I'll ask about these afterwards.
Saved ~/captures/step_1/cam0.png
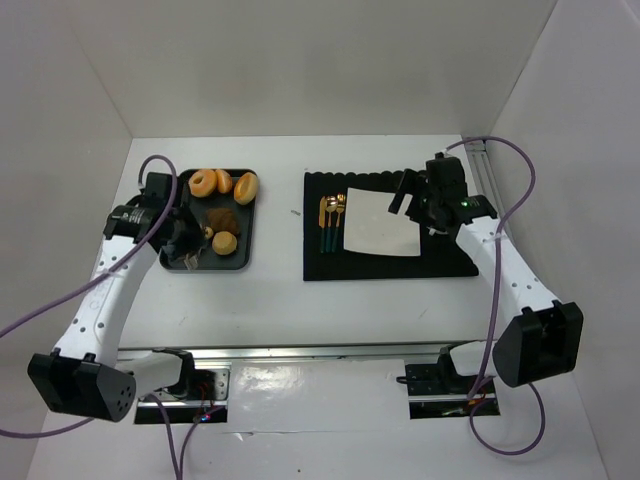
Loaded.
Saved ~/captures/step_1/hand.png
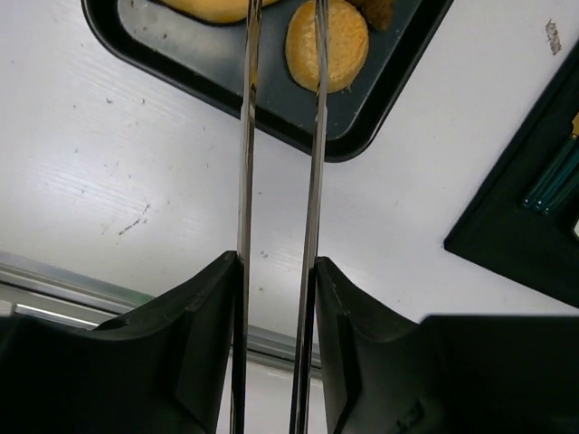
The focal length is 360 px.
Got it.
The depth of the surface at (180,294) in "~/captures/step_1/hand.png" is 9.6 cm.
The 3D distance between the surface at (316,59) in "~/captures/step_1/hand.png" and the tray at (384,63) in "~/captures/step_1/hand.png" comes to 7.8 cm.
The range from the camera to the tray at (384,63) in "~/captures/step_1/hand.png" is 30.3 cm.
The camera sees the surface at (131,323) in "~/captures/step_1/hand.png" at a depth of 7.4 cm.
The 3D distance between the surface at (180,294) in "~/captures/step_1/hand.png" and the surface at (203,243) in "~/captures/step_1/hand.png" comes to 24.9 cm.
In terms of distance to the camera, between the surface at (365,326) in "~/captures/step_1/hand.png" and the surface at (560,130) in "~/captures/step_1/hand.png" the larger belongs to the surface at (560,130) in "~/captures/step_1/hand.png".
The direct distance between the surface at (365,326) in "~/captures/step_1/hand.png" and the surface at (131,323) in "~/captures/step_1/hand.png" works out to 4.9 cm.
